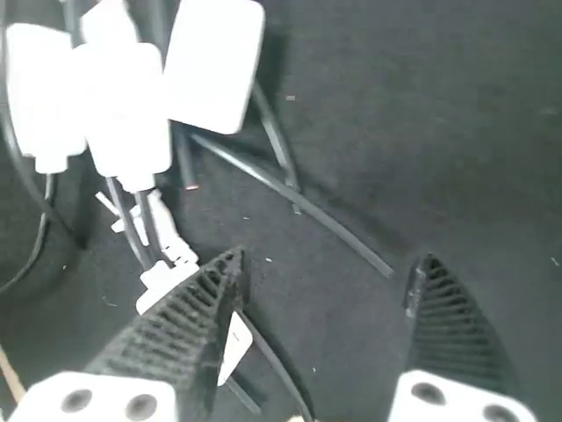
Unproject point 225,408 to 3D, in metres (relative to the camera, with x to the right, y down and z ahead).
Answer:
(-0.025, 0.102, 0.201)

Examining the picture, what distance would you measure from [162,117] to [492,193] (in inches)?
5.38

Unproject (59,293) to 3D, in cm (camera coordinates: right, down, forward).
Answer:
(-10.6, 4.3, 19.6)

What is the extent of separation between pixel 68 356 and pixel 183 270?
0.082 metres

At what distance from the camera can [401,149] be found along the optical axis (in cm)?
16.5

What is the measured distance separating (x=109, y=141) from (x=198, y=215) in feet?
0.158

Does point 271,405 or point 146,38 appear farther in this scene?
point 271,405

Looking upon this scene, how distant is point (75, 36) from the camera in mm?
163

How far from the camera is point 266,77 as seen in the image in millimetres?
165

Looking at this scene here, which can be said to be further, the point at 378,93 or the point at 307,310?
the point at 307,310

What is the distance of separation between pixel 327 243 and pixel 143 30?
0.392ft

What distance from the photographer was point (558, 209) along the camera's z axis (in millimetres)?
163

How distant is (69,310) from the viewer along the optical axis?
19.8 centimetres

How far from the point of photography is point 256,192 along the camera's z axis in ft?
0.577

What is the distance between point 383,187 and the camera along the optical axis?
0.556ft

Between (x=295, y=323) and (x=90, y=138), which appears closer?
(x=90, y=138)

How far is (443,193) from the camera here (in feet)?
0.549

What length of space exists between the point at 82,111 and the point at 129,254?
0.220 ft

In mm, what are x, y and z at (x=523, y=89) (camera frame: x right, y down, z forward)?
(96, -45, 155)

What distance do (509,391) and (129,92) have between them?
0.152 m

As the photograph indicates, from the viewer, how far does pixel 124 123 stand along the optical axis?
159 millimetres
